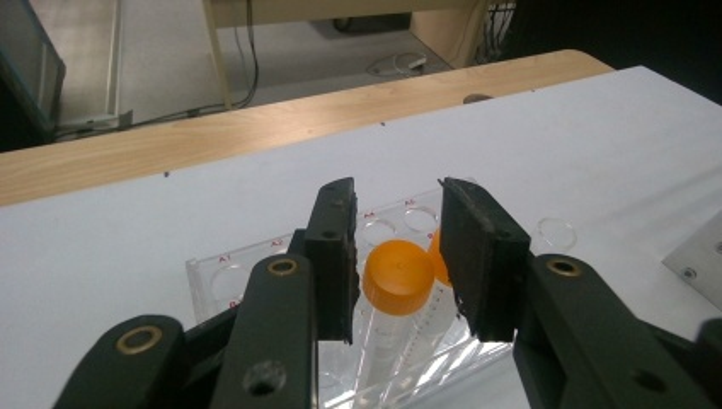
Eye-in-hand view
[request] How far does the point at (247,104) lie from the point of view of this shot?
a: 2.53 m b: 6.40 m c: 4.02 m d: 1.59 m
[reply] d
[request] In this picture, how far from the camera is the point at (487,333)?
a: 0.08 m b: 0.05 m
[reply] a
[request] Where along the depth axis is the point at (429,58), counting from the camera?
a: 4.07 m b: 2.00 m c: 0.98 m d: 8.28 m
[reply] b
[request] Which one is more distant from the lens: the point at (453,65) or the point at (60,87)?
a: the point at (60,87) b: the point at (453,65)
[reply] b
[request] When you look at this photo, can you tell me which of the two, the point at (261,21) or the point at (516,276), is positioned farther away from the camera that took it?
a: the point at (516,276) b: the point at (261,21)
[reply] b
